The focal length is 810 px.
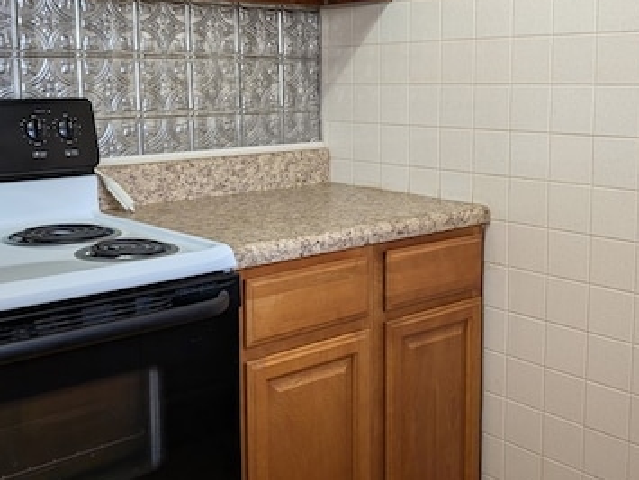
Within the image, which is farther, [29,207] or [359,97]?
[359,97]

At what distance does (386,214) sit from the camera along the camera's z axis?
1868mm

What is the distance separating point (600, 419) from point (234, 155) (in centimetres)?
111

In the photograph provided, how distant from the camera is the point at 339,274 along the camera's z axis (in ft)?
5.64

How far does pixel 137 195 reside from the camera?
6.63 ft

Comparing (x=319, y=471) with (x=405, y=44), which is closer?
(x=319, y=471)

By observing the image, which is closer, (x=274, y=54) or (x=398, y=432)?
(x=398, y=432)

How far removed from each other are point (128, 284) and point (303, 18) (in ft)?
4.09

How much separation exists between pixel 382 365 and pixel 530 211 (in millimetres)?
506

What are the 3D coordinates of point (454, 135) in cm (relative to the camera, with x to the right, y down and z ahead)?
(34, -27, 206)

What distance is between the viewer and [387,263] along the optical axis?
1809 millimetres

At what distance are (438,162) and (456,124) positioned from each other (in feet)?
0.38

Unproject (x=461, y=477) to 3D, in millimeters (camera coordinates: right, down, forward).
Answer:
(355, 589, 2084)

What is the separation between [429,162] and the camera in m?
2.13

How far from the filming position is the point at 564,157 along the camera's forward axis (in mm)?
1834

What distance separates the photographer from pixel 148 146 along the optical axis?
2.05 metres

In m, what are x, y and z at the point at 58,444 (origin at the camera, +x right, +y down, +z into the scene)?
(-0.41, 0.32, 1.32)

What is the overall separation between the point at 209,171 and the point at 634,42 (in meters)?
1.08

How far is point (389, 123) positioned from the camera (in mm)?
2226

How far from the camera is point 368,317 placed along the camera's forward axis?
180cm

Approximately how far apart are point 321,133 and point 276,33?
336mm
